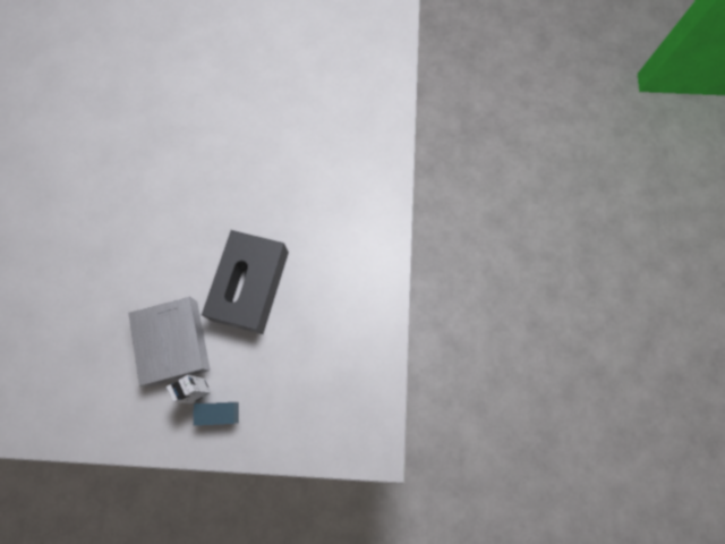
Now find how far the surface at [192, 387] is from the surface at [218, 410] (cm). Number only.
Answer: 5.7
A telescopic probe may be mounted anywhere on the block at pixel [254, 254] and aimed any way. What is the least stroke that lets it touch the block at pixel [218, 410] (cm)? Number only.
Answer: 9.6
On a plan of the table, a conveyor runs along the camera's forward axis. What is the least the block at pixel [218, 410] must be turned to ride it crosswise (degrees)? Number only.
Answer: 3
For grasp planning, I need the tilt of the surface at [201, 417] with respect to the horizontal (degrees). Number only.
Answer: 0
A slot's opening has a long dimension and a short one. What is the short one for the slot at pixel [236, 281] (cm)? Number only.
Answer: 2.0
